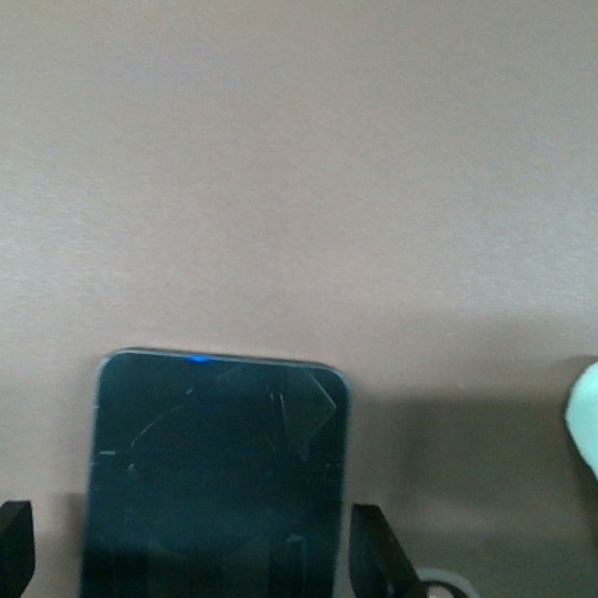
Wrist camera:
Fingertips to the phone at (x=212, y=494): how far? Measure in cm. 1.1
